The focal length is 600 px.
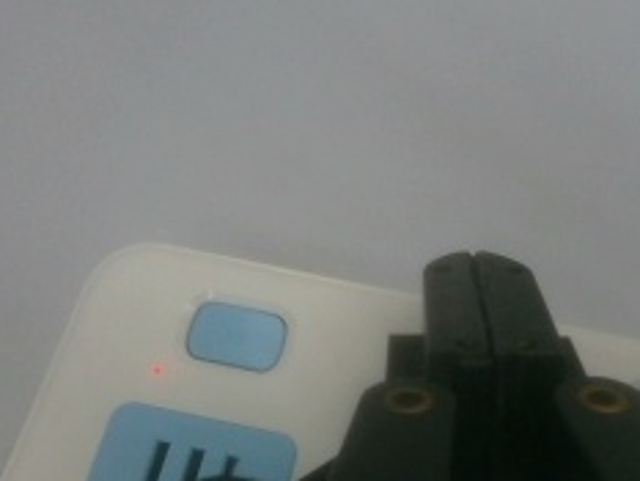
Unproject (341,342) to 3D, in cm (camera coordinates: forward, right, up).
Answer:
(11.3, 0.5, -1.9)

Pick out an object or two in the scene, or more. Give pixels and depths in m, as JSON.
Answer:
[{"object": "strip", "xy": [155, 333], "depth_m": 0.117}]

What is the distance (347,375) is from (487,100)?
0.312ft

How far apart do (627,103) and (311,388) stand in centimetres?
12.4

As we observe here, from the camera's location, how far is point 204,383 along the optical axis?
0.368 feet

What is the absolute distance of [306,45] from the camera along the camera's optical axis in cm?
17.8

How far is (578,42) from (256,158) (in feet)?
0.331

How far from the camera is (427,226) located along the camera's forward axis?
152 mm

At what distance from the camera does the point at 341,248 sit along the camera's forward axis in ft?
0.498

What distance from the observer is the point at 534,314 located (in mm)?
83

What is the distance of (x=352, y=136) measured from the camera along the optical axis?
16.4cm

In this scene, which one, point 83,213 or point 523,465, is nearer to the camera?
point 523,465

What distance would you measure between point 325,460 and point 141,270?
0.168 feet

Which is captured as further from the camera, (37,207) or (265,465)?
(37,207)

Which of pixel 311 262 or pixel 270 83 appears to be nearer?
pixel 311 262

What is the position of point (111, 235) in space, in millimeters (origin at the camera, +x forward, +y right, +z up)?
(159, -51, 1)

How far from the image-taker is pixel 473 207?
0.153 metres

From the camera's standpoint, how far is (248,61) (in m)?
0.177
